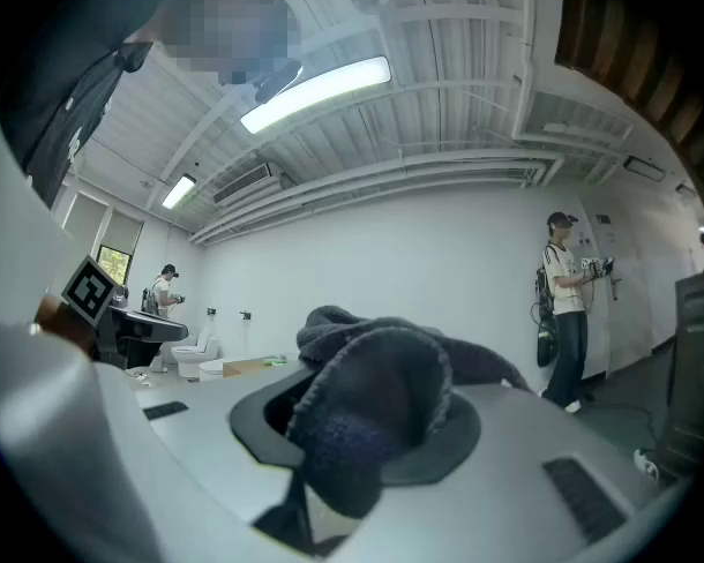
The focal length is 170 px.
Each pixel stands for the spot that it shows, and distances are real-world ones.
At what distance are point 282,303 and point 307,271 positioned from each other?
21.34 inches

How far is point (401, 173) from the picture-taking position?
155.0 cm

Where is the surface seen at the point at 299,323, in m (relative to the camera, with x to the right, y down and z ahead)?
(-0.622, 0.500, 1.998)

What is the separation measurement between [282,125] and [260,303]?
2.195 metres

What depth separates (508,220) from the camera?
1.364m

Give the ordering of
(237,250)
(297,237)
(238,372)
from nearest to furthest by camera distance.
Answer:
(238,372)
(297,237)
(237,250)

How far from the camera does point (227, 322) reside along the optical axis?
99.20 inches

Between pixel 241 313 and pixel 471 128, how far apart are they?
3.633 metres

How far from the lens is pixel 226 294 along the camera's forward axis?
2.674m

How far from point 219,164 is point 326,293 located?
2242 millimetres

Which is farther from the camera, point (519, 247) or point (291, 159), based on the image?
point (291, 159)

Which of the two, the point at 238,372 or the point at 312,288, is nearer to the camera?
the point at 238,372

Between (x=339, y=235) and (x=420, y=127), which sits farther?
(x=339, y=235)

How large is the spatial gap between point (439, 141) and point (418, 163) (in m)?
0.447

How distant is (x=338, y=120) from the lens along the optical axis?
1305 millimetres

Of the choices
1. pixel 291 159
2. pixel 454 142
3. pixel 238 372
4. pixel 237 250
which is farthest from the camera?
pixel 237 250

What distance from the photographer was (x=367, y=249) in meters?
1.880

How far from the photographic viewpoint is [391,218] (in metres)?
1.855

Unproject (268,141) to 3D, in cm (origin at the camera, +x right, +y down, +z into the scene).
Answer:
(-93.7, -153.1, 149.4)

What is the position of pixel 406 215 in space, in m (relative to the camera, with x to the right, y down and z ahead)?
(0.606, -0.736, 1.797)

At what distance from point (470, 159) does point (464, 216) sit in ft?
1.901

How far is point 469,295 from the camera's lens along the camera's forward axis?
1402 mm

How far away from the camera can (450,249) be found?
1.549 m
